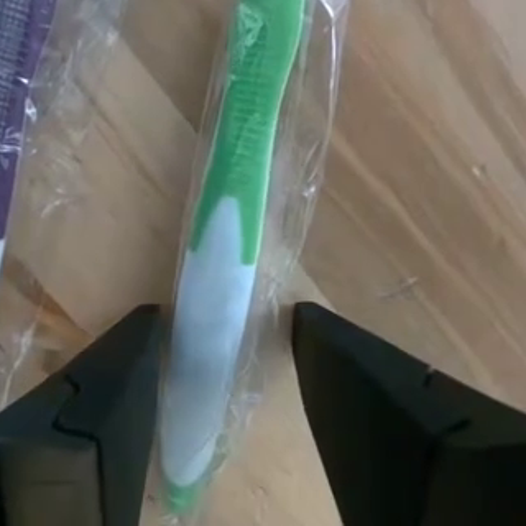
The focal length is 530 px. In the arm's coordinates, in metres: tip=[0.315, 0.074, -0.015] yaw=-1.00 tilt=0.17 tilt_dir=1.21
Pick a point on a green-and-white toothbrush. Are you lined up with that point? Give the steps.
Green-and-white toothbrush: pixel (229, 214)
Going straight down, the gripper lands at: (237, 320)
Gap right in the image ≈ -0.001 m
Gap up in the image ≈ 0.026 m
Image right, in the arm's axes = (cos(yaw), sin(yaw)) = (cos(-1.00), sin(-1.00)) = (0.540, -0.841)
Image up, in the arm's axes = (-sin(yaw), cos(yaw)) = (0.841, 0.540)
Move = gap right × image right + gap up × image up = -0.001 × (0.540, -0.841) + 0.026 × (0.841, 0.540) = (0.021, 0.015) m
Target = tip + move = (0.315, 0.074) + (0.021, 0.015) = (0.336, 0.089) m
Distance to move = √(0.021² + 0.015²) = 0.026 m
Lined up (within 0.02 m)? 0.026 ≥ 0.02, so no
